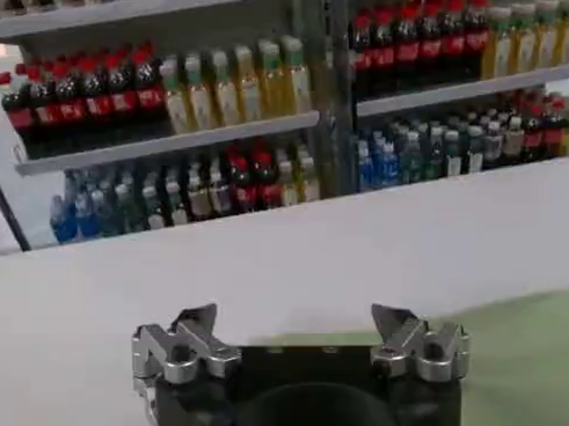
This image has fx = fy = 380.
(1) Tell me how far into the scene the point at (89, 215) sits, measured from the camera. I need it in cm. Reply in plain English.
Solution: Roughly 114.2 cm from the viewpoint.
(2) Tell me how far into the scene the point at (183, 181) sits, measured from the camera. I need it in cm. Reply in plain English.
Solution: Roughly 122.8 cm from the viewpoint.
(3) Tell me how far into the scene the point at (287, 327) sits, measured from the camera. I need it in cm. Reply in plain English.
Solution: Roughly 29.8 cm from the viewpoint.
